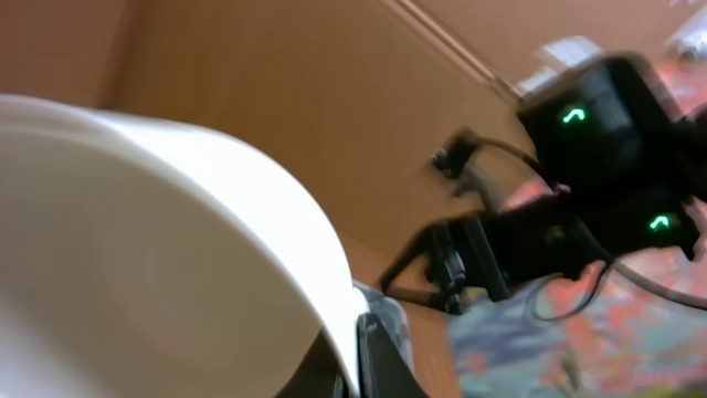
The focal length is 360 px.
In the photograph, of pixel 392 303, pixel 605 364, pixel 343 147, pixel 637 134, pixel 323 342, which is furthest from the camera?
pixel 605 364

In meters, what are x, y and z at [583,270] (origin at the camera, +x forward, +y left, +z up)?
(0.248, -0.160, -0.049)

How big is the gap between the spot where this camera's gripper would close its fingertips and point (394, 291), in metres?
0.204

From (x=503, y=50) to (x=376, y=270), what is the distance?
0.501m

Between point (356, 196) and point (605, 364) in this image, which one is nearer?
point (356, 196)

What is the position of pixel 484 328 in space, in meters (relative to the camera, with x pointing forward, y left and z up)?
(0.985, -0.358, -0.355)

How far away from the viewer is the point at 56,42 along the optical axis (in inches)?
18.35

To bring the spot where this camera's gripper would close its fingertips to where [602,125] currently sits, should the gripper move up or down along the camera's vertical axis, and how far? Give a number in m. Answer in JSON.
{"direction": "up", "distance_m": 0.077}

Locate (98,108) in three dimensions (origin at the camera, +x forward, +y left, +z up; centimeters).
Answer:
(65.4, 47.1, 16.8)

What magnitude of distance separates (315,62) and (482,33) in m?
0.291

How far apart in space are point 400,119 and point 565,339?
78.3cm

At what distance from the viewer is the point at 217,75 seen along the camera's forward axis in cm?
64.3

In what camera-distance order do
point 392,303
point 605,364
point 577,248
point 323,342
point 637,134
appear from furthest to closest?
point 605,364
point 392,303
point 577,248
point 637,134
point 323,342

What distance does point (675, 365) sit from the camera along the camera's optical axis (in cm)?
96.7

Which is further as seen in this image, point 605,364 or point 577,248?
point 605,364

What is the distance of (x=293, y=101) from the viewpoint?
0.664 m

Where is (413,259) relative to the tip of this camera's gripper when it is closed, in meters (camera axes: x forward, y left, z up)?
(0.178, -0.046, -0.011)

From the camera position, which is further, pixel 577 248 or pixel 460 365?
pixel 460 365

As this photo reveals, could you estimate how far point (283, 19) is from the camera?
596 millimetres

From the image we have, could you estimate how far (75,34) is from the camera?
492 mm

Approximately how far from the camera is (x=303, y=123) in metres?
0.684

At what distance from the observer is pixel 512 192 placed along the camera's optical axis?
761mm

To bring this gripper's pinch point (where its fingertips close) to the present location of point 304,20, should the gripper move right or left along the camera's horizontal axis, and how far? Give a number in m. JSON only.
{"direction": "left", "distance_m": 0.083}

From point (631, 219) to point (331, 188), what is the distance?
0.572m

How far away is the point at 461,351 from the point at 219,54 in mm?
966

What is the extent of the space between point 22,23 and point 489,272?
0.552 meters

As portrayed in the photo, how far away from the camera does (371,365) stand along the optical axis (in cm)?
6.4
